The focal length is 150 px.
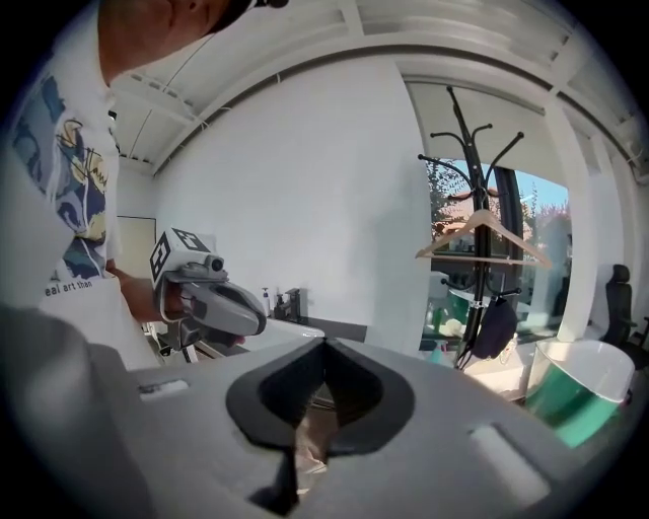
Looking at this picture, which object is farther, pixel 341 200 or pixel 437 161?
pixel 341 200

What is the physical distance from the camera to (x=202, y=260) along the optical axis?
18.5cm

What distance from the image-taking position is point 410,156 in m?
0.649

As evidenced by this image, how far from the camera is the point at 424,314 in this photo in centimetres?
67.1

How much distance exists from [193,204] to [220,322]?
1936mm

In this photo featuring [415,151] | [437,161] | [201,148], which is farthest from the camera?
[201,148]

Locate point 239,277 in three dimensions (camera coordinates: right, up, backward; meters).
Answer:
(-0.660, -0.133, -1.083)

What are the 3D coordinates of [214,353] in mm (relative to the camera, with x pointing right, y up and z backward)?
(-472, -397, -505)

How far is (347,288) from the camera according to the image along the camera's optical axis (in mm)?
804

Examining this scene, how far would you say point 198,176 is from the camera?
1.301 meters

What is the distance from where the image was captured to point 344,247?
31.40 inches

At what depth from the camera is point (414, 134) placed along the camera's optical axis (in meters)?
0.627

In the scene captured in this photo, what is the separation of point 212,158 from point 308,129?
1.143 metres

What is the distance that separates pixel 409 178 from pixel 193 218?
198.1 cm

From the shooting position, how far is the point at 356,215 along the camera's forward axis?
0.766m

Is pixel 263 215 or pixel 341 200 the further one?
pixel 263 215

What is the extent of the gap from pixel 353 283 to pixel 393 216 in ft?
1.305

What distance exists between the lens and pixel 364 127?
2.358ft

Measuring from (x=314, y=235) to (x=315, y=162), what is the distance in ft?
1.477

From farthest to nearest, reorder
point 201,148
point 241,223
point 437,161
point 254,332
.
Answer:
point 201,148, point 241,223, point 437,161, point 254,332

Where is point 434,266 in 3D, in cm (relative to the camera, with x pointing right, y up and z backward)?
(71.5, -4.0, -88.3)

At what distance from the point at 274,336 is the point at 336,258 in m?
0.506

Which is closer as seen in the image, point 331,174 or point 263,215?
point 331,174
